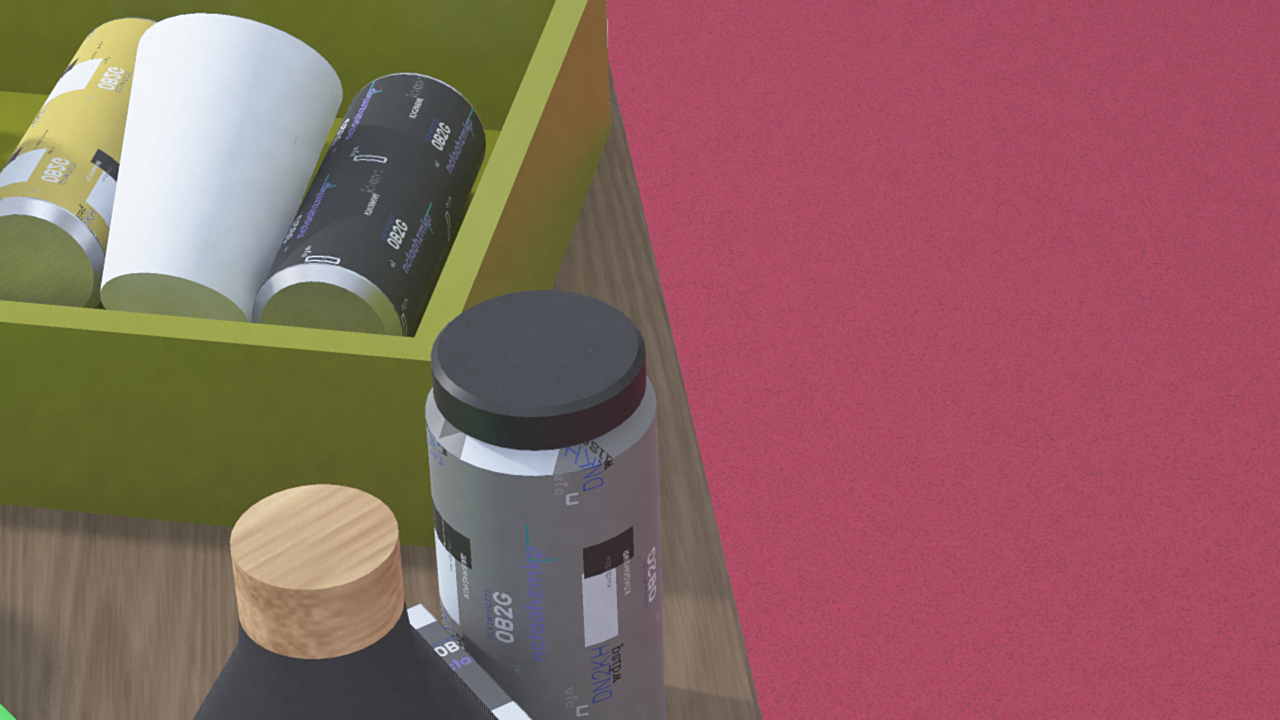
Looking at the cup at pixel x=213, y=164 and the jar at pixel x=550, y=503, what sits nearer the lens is the jar.
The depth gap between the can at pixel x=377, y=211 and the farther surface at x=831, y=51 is 1575mm.
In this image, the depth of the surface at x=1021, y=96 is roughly 2669mm.
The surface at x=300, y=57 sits 1165mm from the camera.
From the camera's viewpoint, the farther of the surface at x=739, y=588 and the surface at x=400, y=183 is the surface at x=739, y=588.
